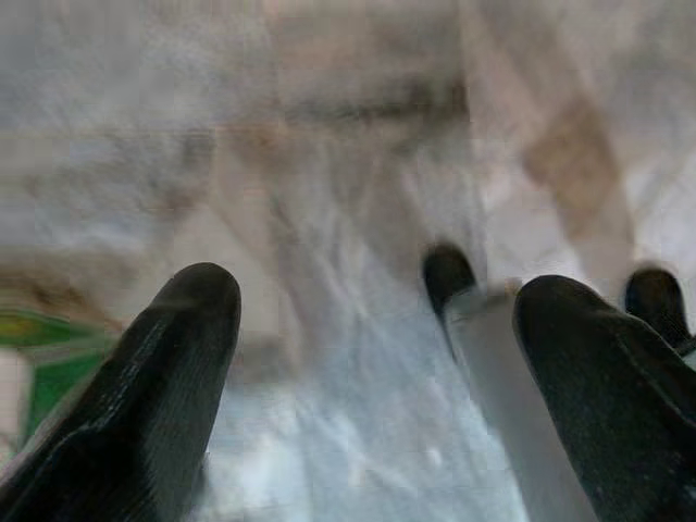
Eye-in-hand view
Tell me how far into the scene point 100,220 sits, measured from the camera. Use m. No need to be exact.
0.68 meters

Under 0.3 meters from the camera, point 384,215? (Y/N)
N

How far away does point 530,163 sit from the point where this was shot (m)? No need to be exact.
0.61 meters

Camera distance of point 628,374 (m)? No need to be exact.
0.07 meters

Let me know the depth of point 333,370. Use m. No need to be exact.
0.65 meters

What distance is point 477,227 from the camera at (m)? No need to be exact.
0.62 meters

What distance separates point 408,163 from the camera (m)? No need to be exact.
0.62 meters

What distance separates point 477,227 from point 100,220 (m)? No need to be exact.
0.57 meters

